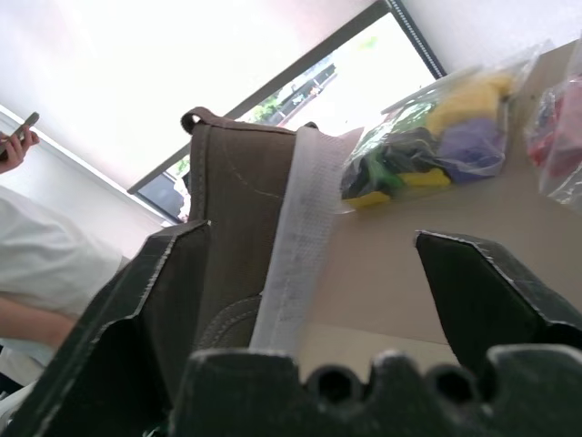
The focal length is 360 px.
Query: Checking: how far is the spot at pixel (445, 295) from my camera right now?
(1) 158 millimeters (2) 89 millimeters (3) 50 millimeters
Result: (2) 89 millimeters
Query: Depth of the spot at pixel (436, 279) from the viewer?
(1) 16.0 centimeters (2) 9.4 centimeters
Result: (2) 9.4 centimeters
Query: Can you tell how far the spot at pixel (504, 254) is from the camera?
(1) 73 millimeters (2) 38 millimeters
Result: (1) 73 millimeters
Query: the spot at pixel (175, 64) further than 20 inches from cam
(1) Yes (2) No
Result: (1) Yes
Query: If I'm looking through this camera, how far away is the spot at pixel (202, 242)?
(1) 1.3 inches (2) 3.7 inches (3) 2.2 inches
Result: (2) 3.7 inches
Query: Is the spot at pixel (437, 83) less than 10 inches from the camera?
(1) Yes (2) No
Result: (2) No
